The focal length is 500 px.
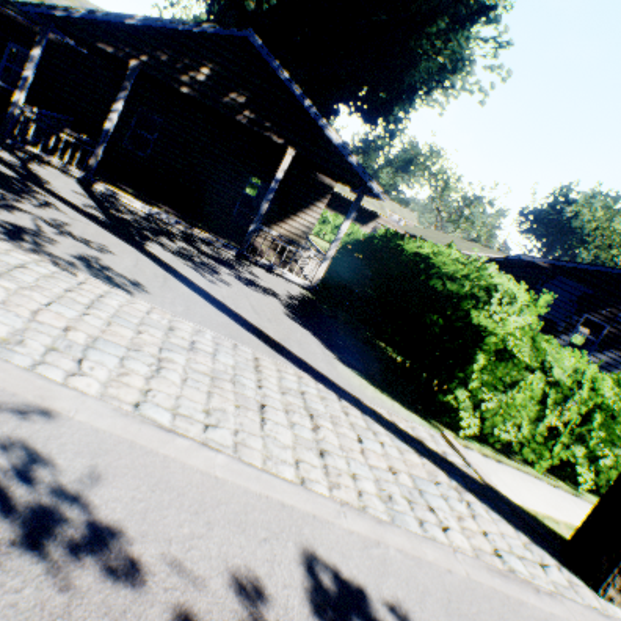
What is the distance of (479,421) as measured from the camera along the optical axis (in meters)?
9.47

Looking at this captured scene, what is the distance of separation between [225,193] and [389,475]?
15.3m

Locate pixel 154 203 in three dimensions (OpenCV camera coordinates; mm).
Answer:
(-5212, -3584, 16076)

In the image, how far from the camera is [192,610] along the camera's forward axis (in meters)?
3.16

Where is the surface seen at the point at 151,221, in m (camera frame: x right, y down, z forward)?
(-4.47, -2.49, 13.56)

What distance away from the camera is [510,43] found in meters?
30.4

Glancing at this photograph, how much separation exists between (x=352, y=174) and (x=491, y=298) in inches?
273

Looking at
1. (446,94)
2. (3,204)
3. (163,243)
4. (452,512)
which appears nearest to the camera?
(452,512)

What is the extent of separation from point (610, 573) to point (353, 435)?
3.25m

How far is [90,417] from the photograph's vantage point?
14.1 ft

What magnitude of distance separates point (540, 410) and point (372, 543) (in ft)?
19.0

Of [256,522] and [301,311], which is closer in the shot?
[256,522]

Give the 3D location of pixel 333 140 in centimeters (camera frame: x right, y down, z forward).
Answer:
(61, -490, 1413)

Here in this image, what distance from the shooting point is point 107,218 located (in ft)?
37.2

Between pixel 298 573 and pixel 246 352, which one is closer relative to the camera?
pixel 298 573

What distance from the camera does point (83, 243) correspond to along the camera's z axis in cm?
873

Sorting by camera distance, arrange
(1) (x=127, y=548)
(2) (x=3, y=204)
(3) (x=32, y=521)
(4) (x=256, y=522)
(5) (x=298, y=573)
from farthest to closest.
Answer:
1. (2) (x=3, y=204)
2. (4) (x=256, y=522)
3. (5) (x=298, y=573)
4. (1) (x=127, y=548)
5. (3) (x=32, y=521)

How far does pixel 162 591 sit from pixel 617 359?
22.7 m

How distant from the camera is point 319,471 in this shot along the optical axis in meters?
5.54

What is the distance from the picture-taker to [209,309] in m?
8.91

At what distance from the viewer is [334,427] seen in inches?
266

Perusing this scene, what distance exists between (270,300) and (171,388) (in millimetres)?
6692

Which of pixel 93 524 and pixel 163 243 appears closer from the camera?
pixel 93 524
